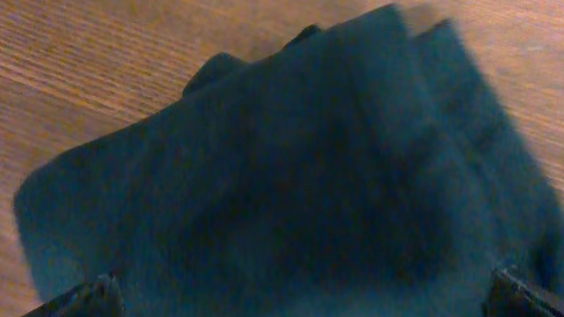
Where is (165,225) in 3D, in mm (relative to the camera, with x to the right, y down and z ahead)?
(-44, 26, 148)

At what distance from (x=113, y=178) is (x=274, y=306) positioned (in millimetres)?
80

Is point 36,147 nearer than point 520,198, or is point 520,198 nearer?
point 520,198

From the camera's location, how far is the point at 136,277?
0.147 meters

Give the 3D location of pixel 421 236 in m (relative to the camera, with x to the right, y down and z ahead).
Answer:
(0.053, 0.030, 0.139)

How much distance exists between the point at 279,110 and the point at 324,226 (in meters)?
0.048

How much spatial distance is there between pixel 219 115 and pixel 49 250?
0.276 ft

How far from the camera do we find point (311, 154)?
0.146m

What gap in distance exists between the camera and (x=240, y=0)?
16.3cm

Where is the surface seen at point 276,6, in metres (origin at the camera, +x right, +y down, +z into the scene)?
(-0.002, -0.065, 0.161)

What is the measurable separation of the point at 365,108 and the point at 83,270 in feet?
0.413

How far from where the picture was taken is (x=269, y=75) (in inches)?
5.84

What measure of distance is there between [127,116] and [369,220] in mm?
108

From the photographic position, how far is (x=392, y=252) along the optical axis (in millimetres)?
140

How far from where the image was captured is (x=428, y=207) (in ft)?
0.457

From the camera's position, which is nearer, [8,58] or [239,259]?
[239,259]

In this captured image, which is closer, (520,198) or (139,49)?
(520,198)

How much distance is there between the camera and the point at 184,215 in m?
0.147

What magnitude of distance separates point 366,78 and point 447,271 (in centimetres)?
8.0

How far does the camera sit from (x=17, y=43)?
0.169 meters

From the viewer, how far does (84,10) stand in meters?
0.168
